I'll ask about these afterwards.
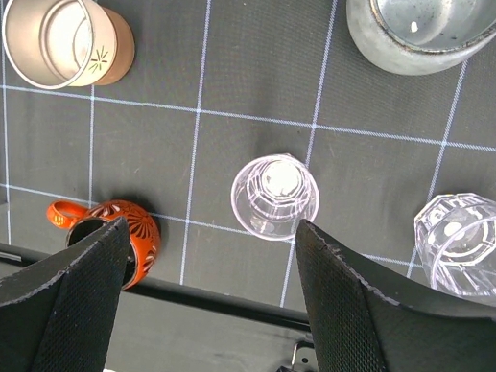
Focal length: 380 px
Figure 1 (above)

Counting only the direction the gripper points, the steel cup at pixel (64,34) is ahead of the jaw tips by twenty-three centimetres.
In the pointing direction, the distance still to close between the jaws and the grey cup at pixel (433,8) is twenty centimetres.
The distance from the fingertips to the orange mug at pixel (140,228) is twenty centimetres.
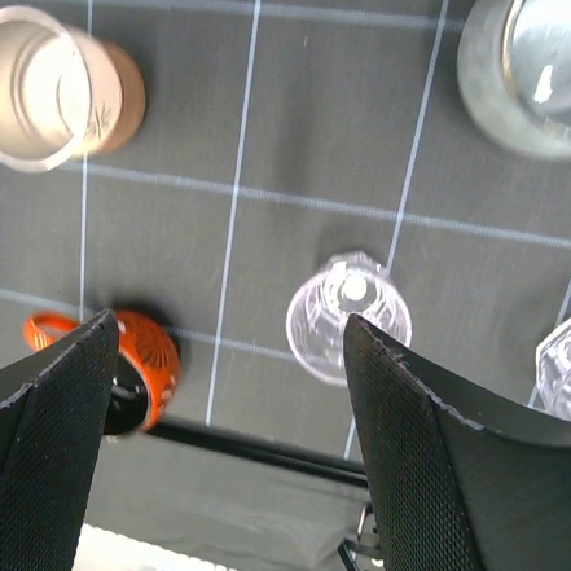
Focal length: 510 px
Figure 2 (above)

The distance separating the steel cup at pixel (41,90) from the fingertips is twenty-four centimetres.
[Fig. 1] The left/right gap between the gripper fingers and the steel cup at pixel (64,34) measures fourteen centimetres left.
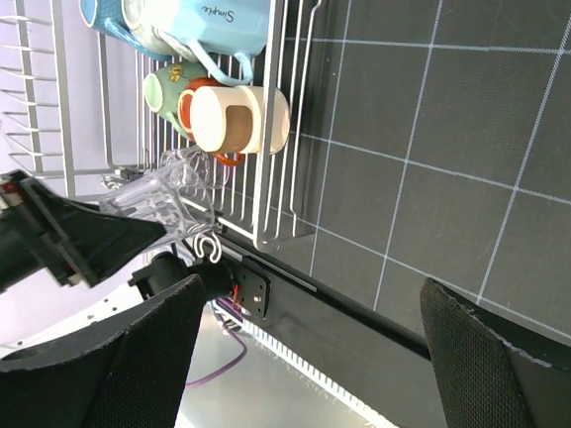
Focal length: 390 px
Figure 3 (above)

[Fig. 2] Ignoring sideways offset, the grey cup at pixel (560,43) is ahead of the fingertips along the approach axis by eighteen centimetres.
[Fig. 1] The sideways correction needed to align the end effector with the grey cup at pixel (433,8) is sixteen centimetres right.
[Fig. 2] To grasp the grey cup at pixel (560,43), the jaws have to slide right.
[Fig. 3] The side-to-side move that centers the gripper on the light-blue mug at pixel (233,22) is nine centimetres left.
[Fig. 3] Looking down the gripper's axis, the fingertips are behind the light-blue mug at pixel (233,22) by thirty-four centimetres.
